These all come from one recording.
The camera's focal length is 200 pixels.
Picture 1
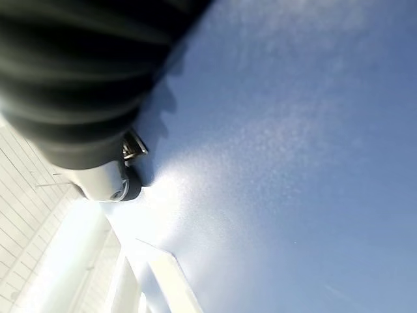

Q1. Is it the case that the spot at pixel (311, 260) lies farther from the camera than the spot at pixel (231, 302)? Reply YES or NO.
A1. NO

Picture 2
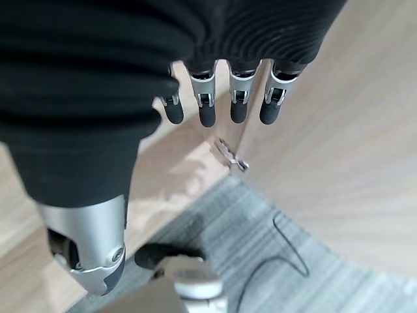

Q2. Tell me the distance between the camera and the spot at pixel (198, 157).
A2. 57.1 cm

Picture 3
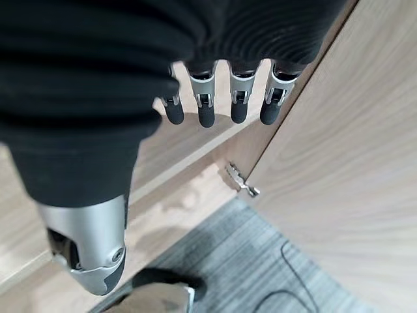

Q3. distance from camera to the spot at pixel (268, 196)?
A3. 44.4 cm

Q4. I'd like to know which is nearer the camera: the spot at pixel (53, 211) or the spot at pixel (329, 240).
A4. the spot at pixel (53, 211)

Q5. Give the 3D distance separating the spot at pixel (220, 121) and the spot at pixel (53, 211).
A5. 15.3 cm

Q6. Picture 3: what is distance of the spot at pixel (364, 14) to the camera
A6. 14.8 cm

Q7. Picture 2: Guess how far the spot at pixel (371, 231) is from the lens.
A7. 36.9 cm

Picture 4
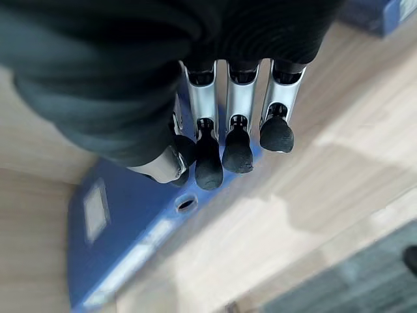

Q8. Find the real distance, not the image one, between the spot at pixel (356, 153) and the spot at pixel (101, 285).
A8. 32.8 cm

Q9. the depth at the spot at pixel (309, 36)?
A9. 7.2 cm

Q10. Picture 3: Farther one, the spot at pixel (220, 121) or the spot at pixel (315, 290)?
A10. the spot at pixel (315, 290)

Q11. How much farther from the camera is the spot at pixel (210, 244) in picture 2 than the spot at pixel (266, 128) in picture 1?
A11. 53.1 cm

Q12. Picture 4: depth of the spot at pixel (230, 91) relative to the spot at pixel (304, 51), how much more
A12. 4.3 cm

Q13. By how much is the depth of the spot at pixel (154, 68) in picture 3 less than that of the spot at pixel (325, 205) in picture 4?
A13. 17.0 cm

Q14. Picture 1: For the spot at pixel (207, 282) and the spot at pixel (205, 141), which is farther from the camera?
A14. the spot at pixel (207, 282)

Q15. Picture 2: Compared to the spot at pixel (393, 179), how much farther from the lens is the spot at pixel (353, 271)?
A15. 36.3 cm

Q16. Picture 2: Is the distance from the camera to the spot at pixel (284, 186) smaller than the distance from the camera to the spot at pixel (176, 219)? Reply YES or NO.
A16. YES

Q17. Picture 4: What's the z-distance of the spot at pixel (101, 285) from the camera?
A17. 25.0 cm

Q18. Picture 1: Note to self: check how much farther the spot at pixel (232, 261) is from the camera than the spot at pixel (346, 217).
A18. 4.9 cm

